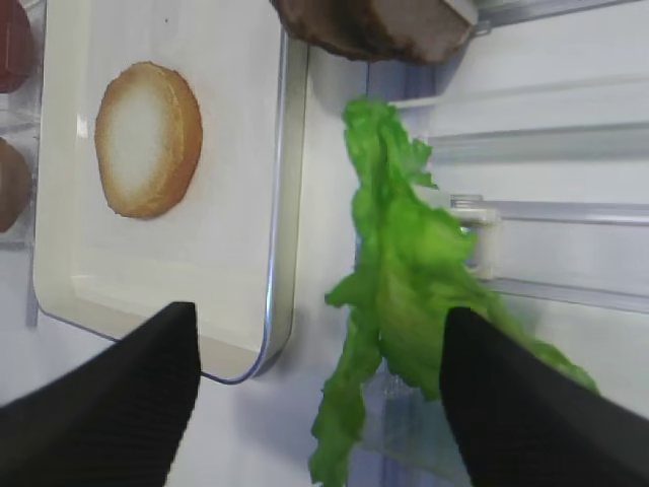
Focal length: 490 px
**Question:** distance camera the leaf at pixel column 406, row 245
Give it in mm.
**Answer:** 116 mm.

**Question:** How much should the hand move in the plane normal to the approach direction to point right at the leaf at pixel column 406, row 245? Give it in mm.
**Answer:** The move is 19 mm right and 22 mm up.

